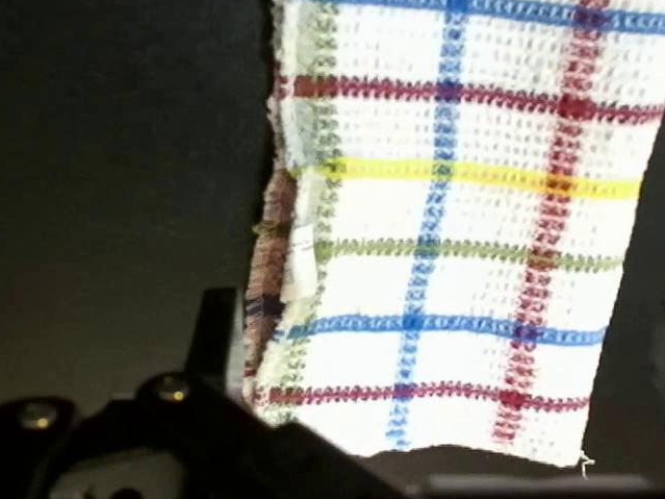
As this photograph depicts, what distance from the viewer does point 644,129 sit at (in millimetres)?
263

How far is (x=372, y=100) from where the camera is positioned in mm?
253

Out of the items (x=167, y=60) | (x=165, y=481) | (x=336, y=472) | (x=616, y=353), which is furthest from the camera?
(x=616, y=353)

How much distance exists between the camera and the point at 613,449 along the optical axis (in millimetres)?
332

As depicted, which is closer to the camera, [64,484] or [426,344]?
[64,484]

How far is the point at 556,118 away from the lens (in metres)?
0.26

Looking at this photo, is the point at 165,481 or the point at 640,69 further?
the point at 640,69

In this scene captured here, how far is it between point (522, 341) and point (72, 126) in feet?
0.58

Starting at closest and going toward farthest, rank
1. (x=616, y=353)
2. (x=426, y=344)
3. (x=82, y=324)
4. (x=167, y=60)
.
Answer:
(x=167, y=60), (x=82, y=324), (x=426, y=344), (x=616, y=353)

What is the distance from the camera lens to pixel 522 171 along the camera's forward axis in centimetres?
27.0

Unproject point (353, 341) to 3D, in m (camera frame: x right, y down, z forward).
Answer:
(0.007, 0.033, 0.278)

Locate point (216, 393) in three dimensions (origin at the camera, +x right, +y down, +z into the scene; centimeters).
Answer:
(-1.8, 2.2, 11.8)

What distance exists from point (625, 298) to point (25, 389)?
0.755 ft

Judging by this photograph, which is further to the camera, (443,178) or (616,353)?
(616,353)

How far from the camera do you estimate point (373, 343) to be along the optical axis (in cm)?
28.1

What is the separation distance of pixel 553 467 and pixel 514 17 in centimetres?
18.6

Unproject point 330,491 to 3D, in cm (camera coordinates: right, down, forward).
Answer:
(0.0, 2.8, 8.8)

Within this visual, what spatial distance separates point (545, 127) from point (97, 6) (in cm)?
15.2

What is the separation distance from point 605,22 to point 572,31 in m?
0.01

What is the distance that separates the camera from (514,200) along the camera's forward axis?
10.77 inches

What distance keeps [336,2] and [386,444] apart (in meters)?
0.16

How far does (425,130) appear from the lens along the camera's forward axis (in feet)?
0.86

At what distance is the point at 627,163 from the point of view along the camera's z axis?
0.27 meters
